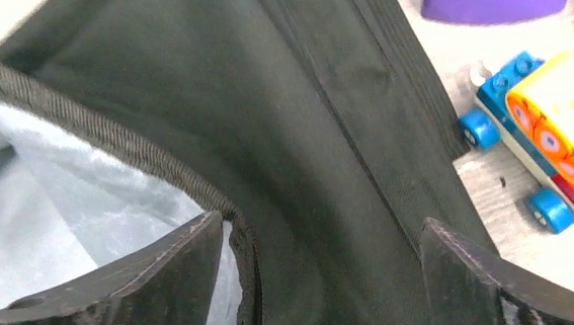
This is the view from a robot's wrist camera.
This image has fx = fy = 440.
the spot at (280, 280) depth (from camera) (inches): 10
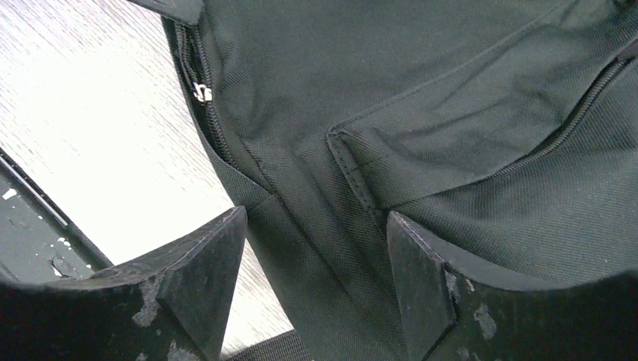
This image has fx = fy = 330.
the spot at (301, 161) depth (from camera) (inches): 6
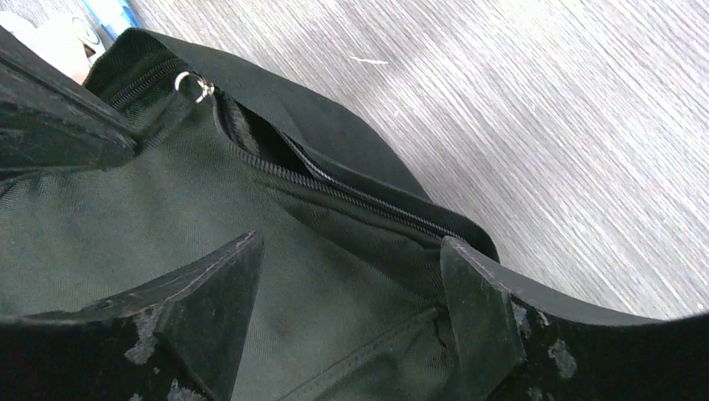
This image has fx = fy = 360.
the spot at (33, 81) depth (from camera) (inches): 4
